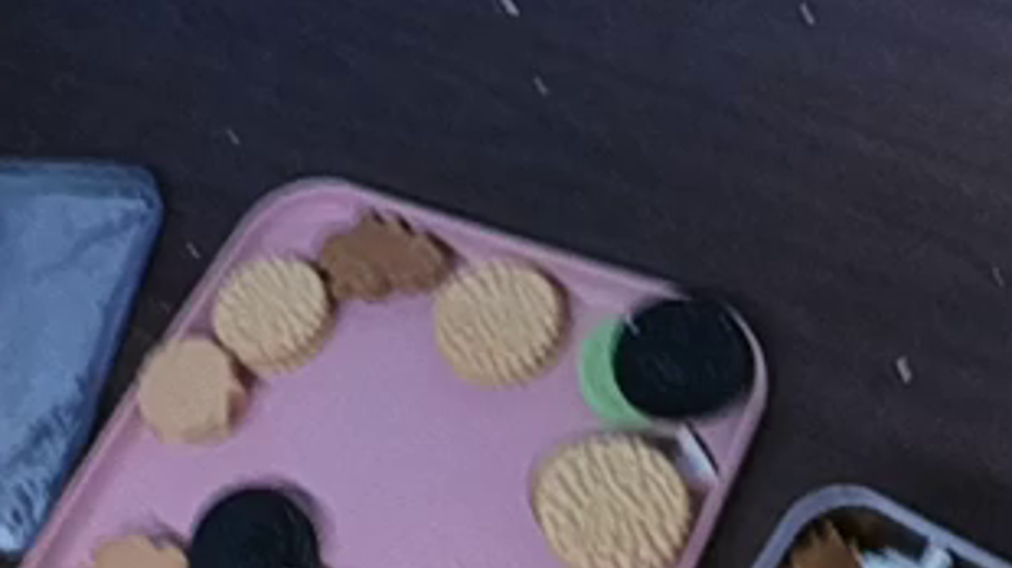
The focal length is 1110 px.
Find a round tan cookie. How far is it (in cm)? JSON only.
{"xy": [612, 497], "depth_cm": 33.9}
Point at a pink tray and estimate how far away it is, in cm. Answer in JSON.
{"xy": [416, 465], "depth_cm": 37.0}
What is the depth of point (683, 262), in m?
0.415
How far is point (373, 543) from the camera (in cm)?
35.2
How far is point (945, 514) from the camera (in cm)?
34.2
